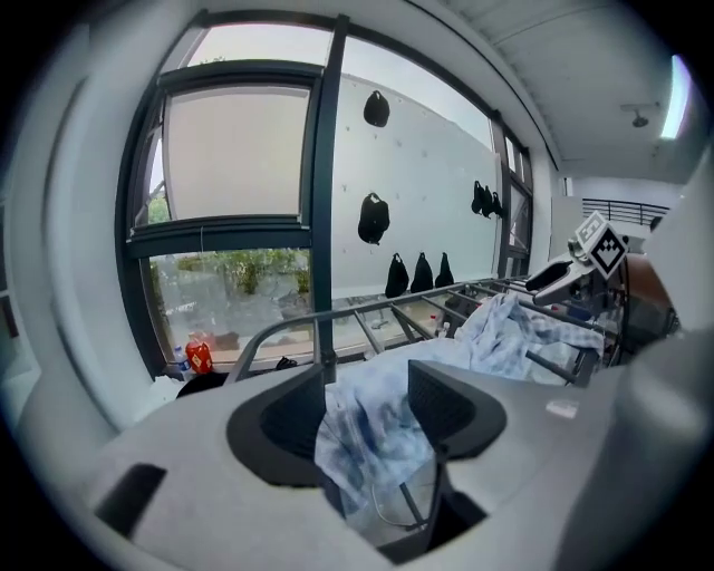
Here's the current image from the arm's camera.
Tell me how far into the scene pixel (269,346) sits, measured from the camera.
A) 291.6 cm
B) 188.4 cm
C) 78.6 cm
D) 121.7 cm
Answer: C
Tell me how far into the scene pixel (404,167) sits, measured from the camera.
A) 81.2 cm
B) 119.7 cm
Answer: A
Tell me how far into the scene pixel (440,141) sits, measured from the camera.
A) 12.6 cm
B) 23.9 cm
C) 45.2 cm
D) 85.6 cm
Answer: D
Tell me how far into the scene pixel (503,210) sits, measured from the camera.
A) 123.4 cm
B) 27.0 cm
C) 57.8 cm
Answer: A
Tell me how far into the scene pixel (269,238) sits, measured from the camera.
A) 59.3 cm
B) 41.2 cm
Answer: A
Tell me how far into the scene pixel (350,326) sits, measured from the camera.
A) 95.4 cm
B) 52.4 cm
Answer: A
